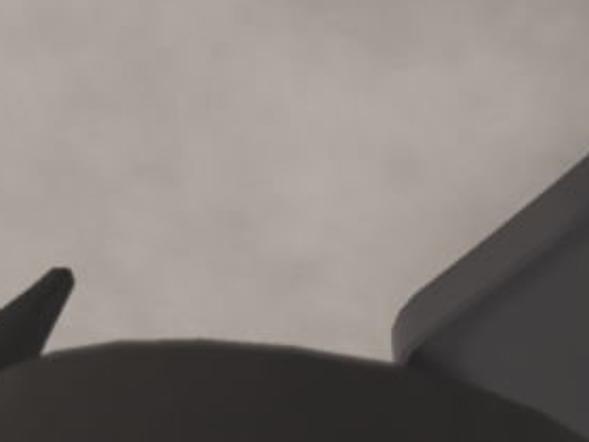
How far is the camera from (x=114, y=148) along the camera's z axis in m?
0.223

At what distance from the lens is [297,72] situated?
7.91 inches

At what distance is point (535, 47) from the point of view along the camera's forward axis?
7.38 inches

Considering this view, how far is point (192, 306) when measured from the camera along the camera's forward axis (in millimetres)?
259

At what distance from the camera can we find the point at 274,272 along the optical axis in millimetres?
246

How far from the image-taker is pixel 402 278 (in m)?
0.242

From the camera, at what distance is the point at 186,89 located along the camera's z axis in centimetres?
20.8

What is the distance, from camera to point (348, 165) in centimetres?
21.7
